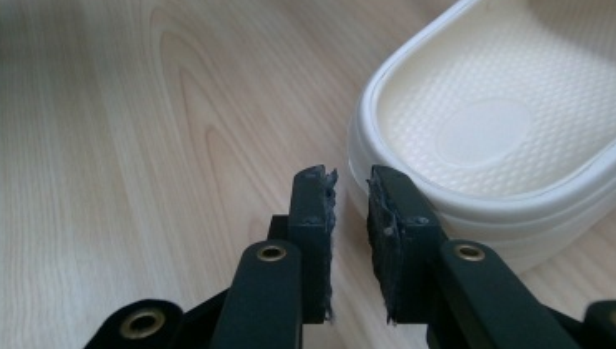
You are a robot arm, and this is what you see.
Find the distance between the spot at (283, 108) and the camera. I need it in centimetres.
18.8 cm

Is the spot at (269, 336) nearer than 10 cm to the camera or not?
yes

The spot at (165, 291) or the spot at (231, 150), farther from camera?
the spot at (231, 150)

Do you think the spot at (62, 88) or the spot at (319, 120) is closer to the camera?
the spot at (319, 120)

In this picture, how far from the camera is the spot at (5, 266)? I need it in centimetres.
15.5 cm

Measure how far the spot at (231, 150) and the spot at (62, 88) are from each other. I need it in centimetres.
11.6 cm

